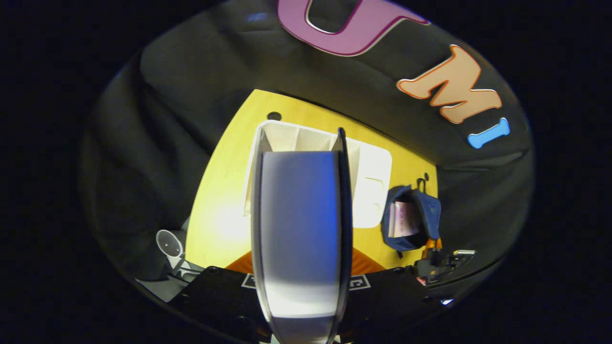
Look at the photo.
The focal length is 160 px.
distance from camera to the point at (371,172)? 353 millimetres
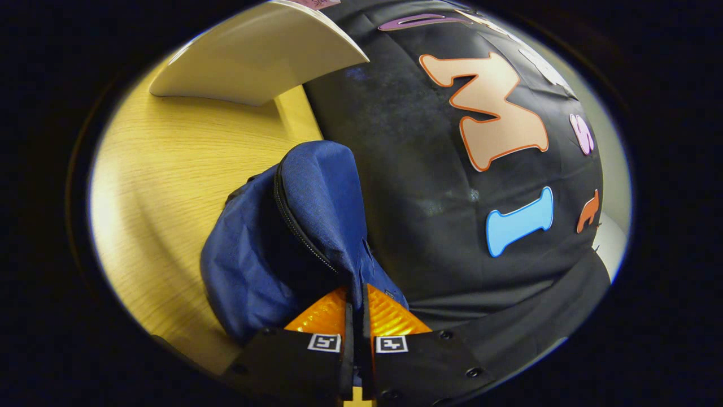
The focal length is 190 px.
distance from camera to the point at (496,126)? 318 millimetres
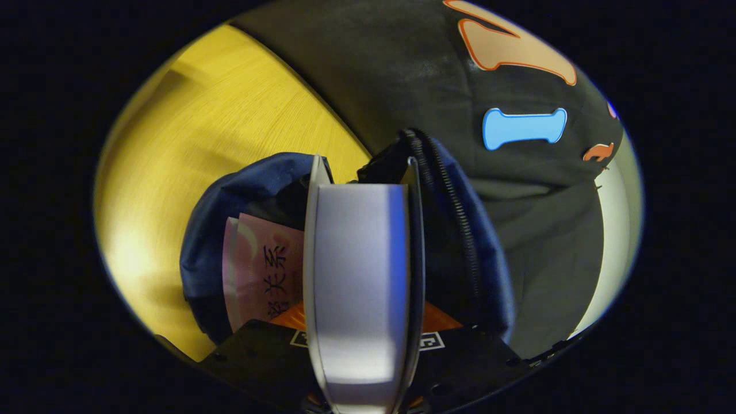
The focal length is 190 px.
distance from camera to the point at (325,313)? 63 millimetres
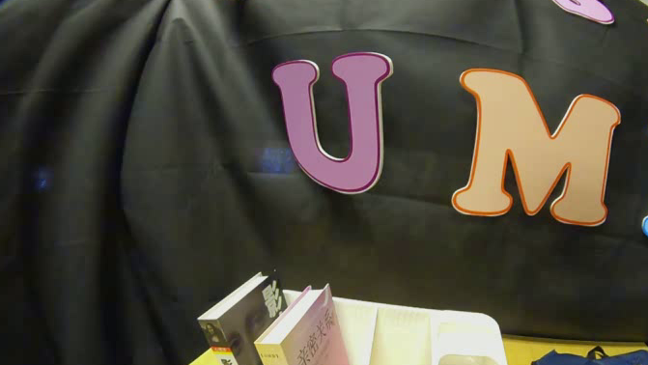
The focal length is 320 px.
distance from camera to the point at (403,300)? 594 millimetres
